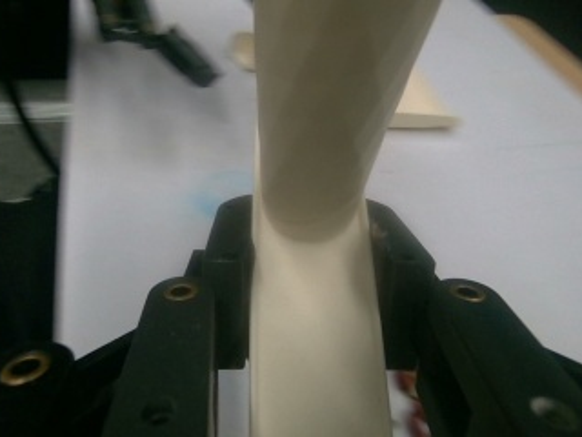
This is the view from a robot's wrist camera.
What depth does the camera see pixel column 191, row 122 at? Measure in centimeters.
Its depth is about 29.2cm.

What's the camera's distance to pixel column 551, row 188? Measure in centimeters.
It's about 32.7cm away.

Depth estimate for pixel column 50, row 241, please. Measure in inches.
Roughly 10.5in.

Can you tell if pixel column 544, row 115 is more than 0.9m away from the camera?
no

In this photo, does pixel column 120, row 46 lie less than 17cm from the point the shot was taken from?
no

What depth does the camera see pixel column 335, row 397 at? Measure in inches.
It's roughly 2.8in from the lens.

